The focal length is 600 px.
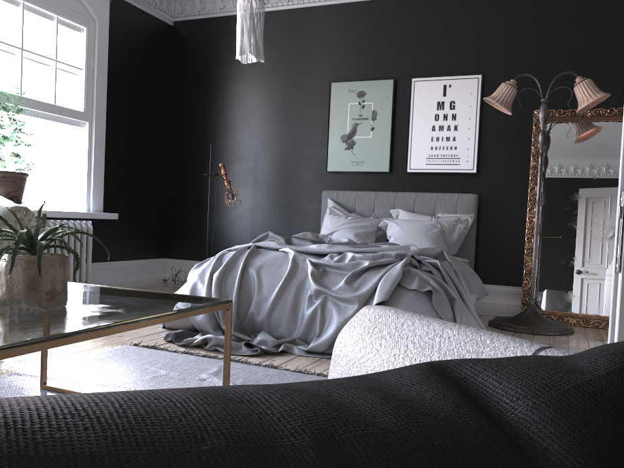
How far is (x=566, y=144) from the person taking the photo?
625 centimetres

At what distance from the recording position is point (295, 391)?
360 millimetres

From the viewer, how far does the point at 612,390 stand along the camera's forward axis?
1.26 ft

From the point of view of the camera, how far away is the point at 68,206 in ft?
22.5

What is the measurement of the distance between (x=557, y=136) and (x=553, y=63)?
77 centimetres

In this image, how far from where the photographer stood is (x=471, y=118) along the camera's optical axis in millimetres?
6613

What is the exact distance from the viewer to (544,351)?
0.61 meters

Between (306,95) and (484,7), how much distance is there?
221cm

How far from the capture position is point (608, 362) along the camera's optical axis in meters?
0.41

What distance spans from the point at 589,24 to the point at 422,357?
6.51m

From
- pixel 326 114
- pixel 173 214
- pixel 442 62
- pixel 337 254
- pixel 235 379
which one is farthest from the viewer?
pixel 173 214

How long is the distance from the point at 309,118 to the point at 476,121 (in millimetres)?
1990

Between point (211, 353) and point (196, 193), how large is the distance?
4250mm

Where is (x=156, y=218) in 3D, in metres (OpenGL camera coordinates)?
(-2.07, 0.21, -8.01)

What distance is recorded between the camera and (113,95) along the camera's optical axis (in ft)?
23.4

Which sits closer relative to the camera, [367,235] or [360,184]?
[367,235]

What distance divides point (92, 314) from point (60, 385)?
1.28 meters

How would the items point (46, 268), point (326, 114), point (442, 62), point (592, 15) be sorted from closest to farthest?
point (46, 268) → point (592, 15) → point (442, 62) → point (326, 114)

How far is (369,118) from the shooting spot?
23.1 feet

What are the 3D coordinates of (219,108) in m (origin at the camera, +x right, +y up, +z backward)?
(-1.21, 1.63, -7.88)

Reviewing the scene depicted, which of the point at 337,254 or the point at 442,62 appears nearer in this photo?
the point at 337,254

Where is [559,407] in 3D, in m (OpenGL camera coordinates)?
(0.15, -0.11, -0.37)

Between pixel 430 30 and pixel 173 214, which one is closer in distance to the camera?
pixel 430 30
